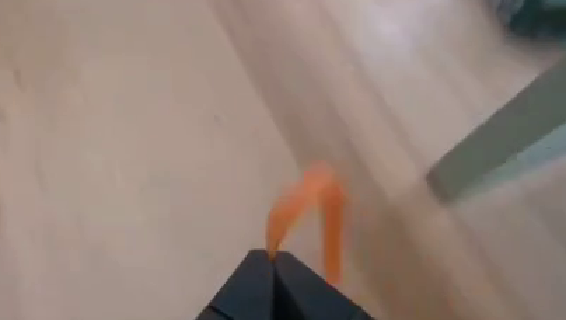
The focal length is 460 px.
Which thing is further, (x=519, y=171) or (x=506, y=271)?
(x=519, y=171)

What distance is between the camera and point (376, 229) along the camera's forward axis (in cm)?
17.7

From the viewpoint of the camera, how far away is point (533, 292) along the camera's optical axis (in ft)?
0.587

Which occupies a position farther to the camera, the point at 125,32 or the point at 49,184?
the point at 125,32

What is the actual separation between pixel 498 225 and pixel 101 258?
0.154 metres

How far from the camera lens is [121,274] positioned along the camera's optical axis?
14.5cm

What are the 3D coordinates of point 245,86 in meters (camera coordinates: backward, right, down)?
(-0.197, -0.017, -0.032)

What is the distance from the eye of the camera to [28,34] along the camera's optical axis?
0.185 metres

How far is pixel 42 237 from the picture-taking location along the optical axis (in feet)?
0.475

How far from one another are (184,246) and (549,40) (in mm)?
215

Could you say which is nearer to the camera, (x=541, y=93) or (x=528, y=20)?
(x=541, y=93)

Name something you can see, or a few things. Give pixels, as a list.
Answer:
- orange rubber band (306,216)

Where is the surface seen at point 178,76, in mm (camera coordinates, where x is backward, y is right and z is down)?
(-192, -45, -35)

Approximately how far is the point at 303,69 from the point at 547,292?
0.133 meters

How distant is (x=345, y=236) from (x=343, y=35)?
0.103 metres

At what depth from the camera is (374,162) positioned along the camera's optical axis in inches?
7.58

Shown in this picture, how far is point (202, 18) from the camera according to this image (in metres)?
0.212

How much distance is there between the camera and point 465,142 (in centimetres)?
17.1
